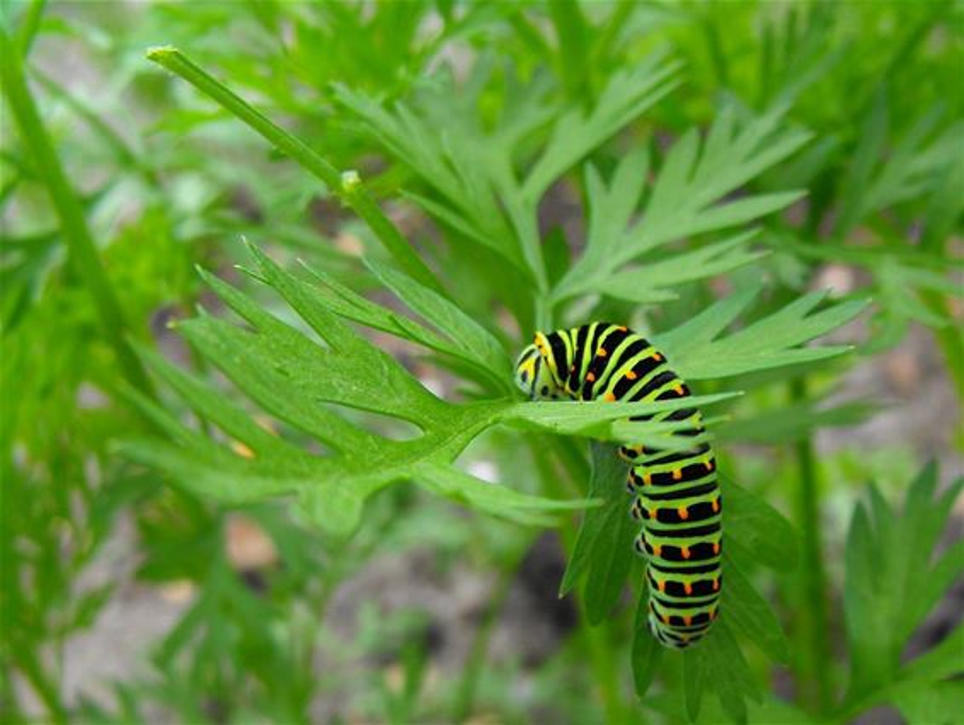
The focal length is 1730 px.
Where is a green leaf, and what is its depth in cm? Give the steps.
Position in the image: (307, 409)
Edge pixels: (143, 358), (583, 504)
Size in the image = √((583 − 143)² + (504 − 358)²) = 464 px
Physical size ≈ 4.3 cm
Distance from the camera = focal length × physical size / size in the image = 1730 × 4.3 / 464 = 16.0 cm
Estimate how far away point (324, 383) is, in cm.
16.2
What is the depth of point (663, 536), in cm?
17.9
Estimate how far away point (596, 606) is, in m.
0.18
